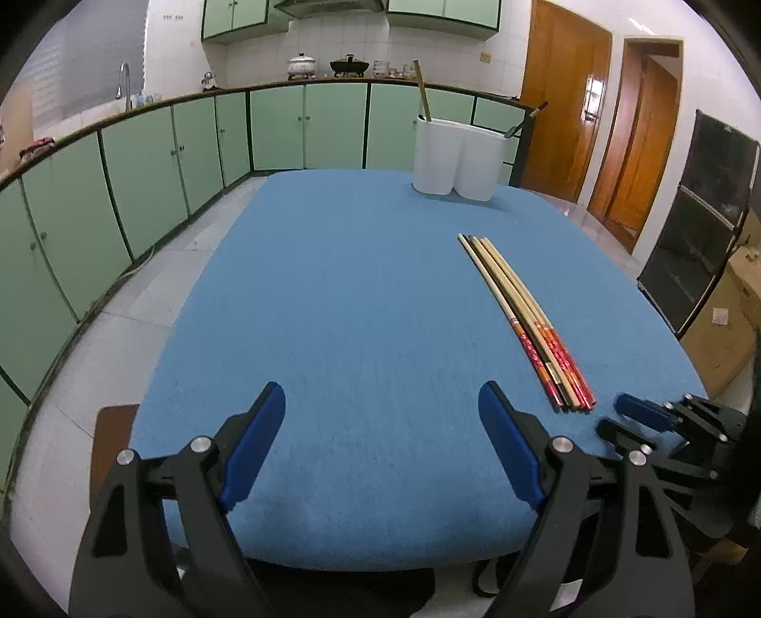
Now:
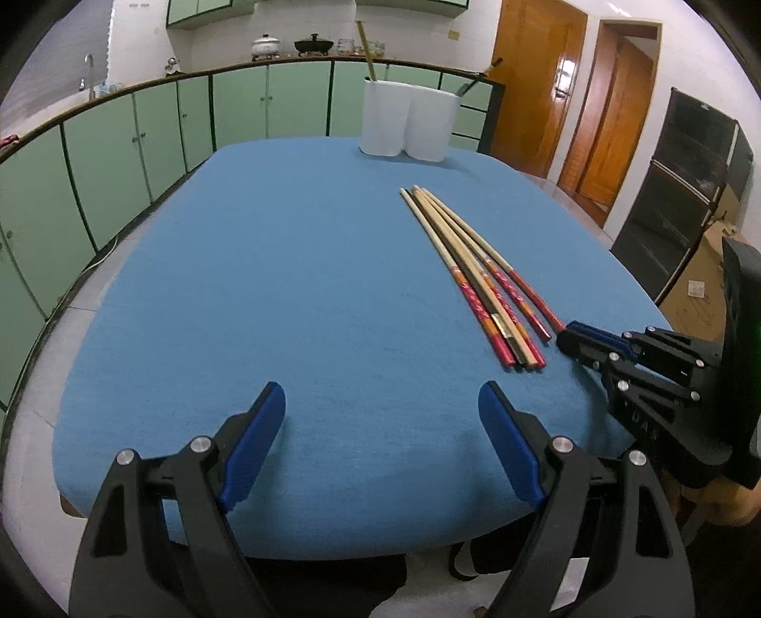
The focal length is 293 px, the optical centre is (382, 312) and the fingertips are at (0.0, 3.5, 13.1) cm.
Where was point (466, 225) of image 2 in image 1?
[520, 276]
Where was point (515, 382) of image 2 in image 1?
[560, 421]
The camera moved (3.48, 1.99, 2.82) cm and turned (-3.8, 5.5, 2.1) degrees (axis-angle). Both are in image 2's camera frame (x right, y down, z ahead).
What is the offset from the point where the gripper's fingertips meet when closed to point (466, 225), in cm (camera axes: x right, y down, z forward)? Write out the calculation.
In image 1: (520, 276)
Lens distortion: small
Without the rotation = (520, 276) rotated by (3.8, -5.5, -2.1) degrees = (487, 253)
Shift in y = 253 − 225 = 28 px
Pixels from centre = 253 − 312 = -59 px
Depth = (focal length × move down − pixels from centre × move ahead) ÷ shift = (293 × 1.99 − (-59) × 2.82) ÷ 28 = (583.07 − (-166.38)) ÷ 28 = 749.45 ÷ 28 = 26.8 cm
Right of the camera ≈ 8.2 cm
Down from the camera ≈ -8.5 cm
Offset = (right, down, depth) − fingertips = (8.2, -8.5, 26.8) − (0.0, 3.5, 13.1) = (8.2, -12.0, 13.7) cm
Between the fingers? no
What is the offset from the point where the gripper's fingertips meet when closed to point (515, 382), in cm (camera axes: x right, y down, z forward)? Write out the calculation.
In image 1: (560, 421)
Lens distortion: too large to triangulate
Depth ≈ 15.4 cm
Right of the camera ≈ 7.7 cm
Down from the camera ≈ 4.1 cm
Offset = (right, down, depth) − fingertips = (7.7, 4.1, 15.4) − (0.0, 3.5, 13.1) = (7.7, 0.6, 2.3) cm
Between the fingers? no
